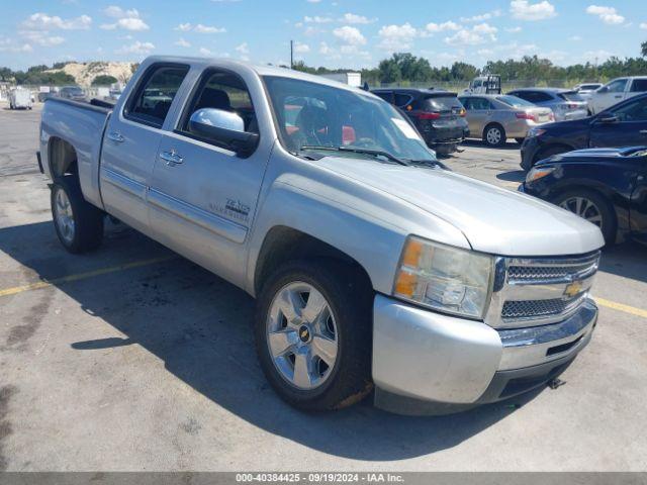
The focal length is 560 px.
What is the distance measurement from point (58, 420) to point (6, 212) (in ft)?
18.2

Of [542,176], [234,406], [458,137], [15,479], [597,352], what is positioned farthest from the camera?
[458,137]

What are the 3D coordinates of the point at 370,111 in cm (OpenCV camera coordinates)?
(36, -99, 427)

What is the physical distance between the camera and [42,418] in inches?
117

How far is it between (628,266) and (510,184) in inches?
189

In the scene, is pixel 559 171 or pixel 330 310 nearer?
pixel 330 310

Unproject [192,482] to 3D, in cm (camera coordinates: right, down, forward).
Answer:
(-59, 109, 255)

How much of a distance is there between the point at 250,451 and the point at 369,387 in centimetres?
68

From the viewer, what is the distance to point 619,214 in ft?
19.2

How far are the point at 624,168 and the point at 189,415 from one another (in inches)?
198

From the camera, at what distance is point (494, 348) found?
2566 millimetres

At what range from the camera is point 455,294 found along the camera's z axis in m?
2.59

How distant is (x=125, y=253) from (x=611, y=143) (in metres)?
8.18

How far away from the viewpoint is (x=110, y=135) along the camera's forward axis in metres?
4.71

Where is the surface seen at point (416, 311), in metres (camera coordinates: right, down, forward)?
(0.42, 0.32, 2.56)

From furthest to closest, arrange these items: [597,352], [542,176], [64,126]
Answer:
1. [542,176]
2. [64,126]
3. [597,352]

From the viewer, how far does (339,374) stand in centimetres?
281

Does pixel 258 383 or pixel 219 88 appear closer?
pixel 258 383

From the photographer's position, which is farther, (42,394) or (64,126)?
(64,126)

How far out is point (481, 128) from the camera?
17297 mm

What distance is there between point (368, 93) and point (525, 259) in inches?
97.6

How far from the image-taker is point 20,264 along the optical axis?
17.7 feet

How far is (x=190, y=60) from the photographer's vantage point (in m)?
4.34
